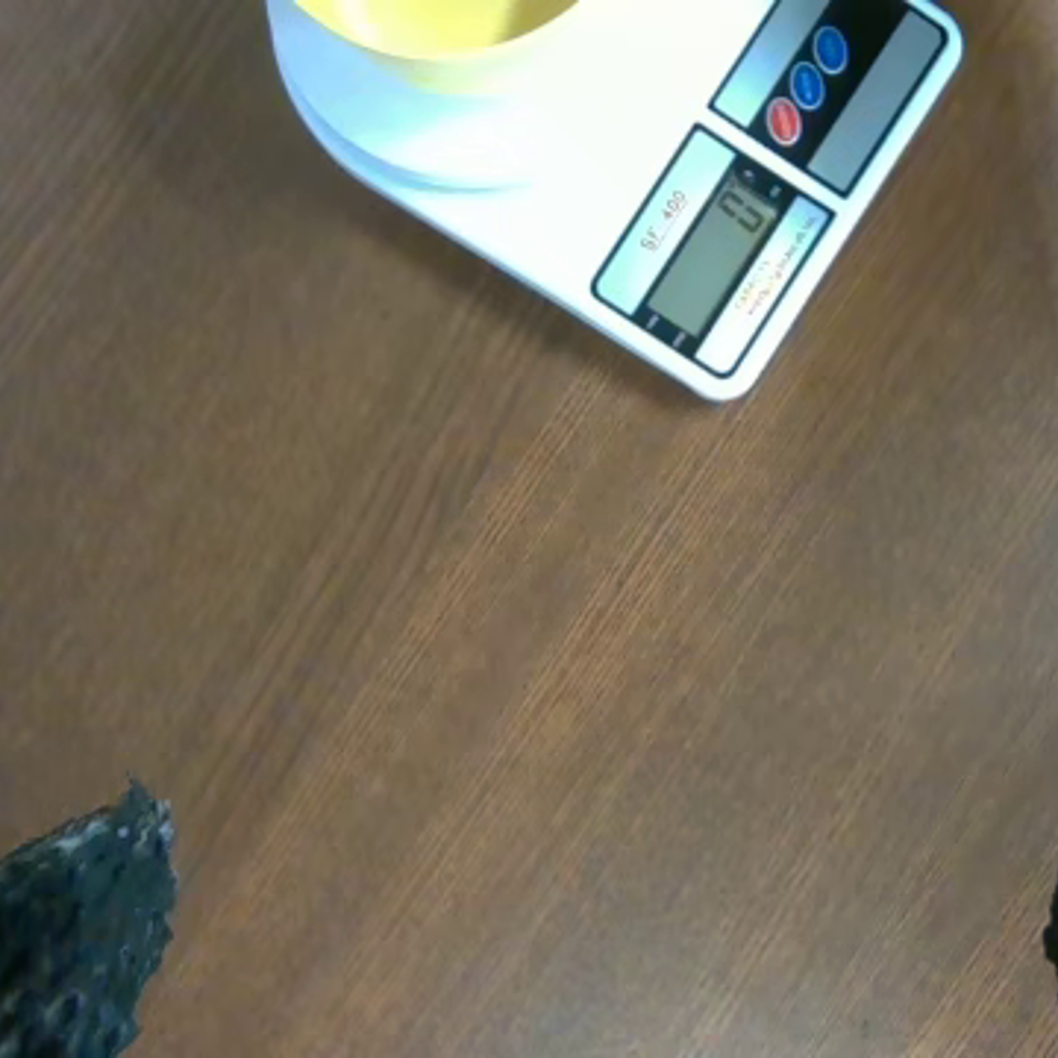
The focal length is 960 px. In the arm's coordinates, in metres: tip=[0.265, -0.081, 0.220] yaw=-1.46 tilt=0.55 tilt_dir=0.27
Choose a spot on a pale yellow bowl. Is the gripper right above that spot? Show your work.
Pale yellow bowl: pixel (454, 48)
Spot straight below the gripper: (687, 687)
Gap right in the picture ≈ -0.064 m
Gap up in the picture ≈ 0.179 m
Picture right, in the arm's axes = (cos(yaw), sin(yaw)) = (cos(-1.46), sin(-1.46)) = (0.111, -0.994)
Picture up, in the arm's axes = (-sin(yaw), cos(yaw)) = (0.994, 0.111)
Move = gap right × picture right + gap up × picture up = -0.064 × (0.111, -0.994) + 0.179 × (0.994, 0.111) = (0.171, 0.083) m
Target = tip + move = (0.265, -0.081) + (0.171, 0.083) = (0.436, 0.002) m
Distance to move = √(0.171² + 0.083²) = 0.190 m
Lined up (within 0.02 m)? 0.190 ≥ 0.02, so no
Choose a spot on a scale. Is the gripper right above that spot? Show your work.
Scale: pixel (662, 189)
Spot straight below the gripper: (687, 687)
Gap right in the picture ≈ -0.009 m
Gap up in the picture ≈ 0.164 m
Picture right, in the arm's axes = (cos(yaw), sin(yaw)) = (cos(-1.46), sin(-1.46)) = (0.111, -0.994)
Picture up, in the arm's axes = (-sin(yaw), cos(yaw)) = (0.994, 0.111)
Move = gap right × picture right + gap up × picture up = -0.009 × (0.111, -0.994) + 0.164 × (0.994, 0.111) = (0.162, 0.027) m
Target = tip + move = (0.265, -0.081) + (0.162, 0.027) = (0.427, -0.054) m
Distance to move = √(0.162² + 0.027²) = 0.164 m
Lined up (within 0.02 m)? 0.164 ≥ 0.02, so no
